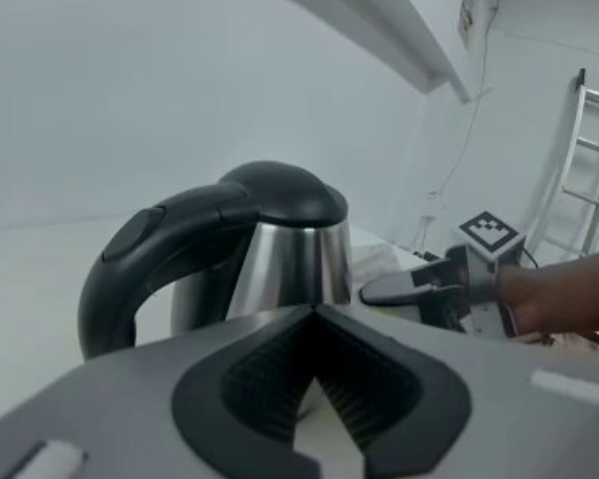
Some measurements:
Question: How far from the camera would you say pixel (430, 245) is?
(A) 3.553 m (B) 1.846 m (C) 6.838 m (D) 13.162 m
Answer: B

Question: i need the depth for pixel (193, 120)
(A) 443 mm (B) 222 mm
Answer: A

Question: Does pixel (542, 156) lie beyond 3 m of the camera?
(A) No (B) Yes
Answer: A

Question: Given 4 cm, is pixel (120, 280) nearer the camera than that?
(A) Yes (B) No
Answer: B

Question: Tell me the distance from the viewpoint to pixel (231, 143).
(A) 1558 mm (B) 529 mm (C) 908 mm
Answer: B

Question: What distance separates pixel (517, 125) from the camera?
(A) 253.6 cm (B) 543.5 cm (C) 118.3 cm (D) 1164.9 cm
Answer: C

